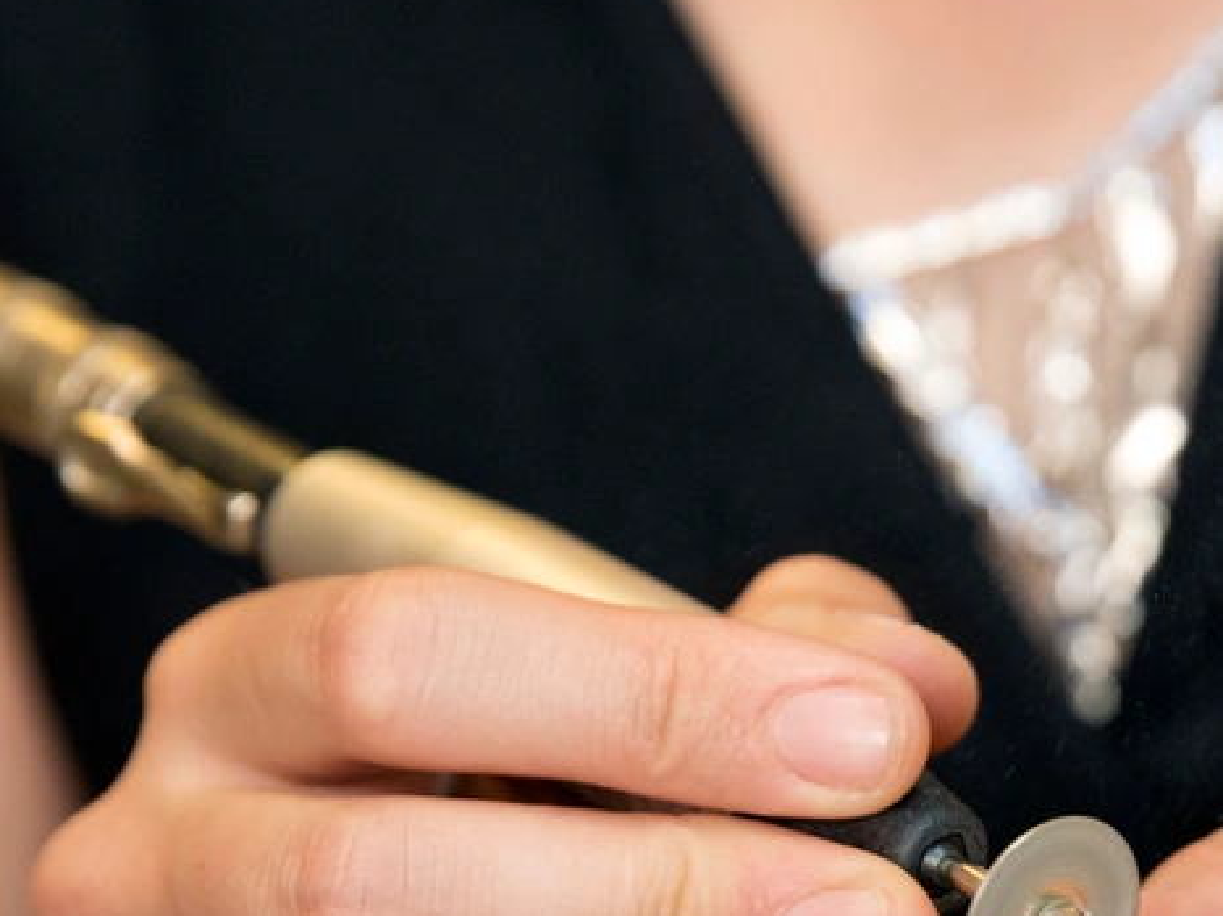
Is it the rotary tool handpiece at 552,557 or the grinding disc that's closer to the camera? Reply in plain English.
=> It's the grinding disc.
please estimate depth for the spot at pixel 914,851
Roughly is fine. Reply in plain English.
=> The depth is 37 cm.
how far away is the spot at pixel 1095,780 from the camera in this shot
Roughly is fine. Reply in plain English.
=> Looks like 39 cm.
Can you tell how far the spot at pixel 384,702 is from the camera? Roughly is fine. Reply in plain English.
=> Looks like 38 cm.
